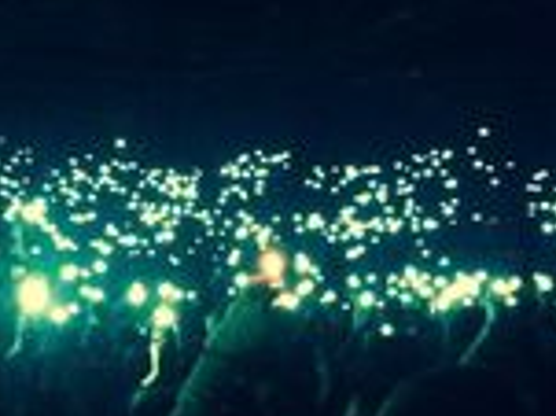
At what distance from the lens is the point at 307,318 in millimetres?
7115

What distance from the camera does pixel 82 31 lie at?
60.7 feet

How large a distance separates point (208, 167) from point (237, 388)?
52.4ft

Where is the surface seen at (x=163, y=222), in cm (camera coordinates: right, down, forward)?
(-135, 18, 1912)

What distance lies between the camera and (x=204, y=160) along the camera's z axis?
65.8ft

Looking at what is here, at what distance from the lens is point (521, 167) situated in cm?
1952

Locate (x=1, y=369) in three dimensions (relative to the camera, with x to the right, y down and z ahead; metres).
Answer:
(-0.93, 0.56, 5.49)

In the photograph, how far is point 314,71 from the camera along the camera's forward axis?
19641 mm

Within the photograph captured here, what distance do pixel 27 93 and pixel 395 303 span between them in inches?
465

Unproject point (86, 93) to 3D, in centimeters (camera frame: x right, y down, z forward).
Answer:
(-242, -147, 2044)

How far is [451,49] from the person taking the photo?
19.3 meters

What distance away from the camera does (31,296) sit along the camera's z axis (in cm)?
843

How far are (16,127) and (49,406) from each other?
14913 mm

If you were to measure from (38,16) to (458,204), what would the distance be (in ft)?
18.3

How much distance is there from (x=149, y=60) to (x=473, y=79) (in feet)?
13.5

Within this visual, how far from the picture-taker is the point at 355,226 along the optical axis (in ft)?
62.5

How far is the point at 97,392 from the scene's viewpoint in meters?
7.24

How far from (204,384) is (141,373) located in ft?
13.3
